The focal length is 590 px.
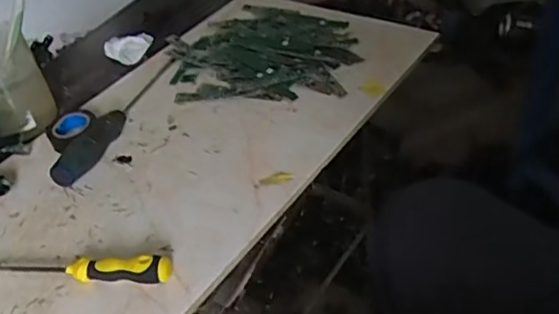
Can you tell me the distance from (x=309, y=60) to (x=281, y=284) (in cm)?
43.6

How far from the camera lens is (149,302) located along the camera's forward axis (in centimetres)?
45.6

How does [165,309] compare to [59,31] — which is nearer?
[165,309]

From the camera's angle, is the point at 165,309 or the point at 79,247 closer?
the point at 165,309

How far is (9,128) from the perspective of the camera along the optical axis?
64.6 centimetres

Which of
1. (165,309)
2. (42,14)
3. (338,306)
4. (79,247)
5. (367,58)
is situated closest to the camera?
(165,309)

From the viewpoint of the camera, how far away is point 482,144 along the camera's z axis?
1.071m

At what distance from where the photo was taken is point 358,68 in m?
0.653

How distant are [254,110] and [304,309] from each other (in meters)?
0.432

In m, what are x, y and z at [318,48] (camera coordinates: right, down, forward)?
(0.045, -0.125, 0.676)

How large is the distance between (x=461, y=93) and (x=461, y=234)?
2.482ft

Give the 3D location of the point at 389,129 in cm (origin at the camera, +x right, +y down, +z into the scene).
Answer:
(21.1, -5.2, 112.9)

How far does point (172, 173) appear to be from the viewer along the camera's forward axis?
569 millimetres

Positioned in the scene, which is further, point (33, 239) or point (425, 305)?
point (33, 239)

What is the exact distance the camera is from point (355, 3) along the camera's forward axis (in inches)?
54.78

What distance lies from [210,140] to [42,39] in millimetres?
1056

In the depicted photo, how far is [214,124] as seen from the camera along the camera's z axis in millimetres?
613

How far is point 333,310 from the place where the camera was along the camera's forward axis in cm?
92.9

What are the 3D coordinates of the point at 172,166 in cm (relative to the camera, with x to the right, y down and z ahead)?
(-10.5, 0.9, 57.8)

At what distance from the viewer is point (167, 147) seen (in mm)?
600

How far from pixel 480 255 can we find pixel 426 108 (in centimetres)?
74.0

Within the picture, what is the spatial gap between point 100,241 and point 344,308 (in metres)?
0.518

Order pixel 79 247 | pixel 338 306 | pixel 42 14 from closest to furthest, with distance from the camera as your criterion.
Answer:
pixel 79 247
pixel 338 306
pixel 42 14
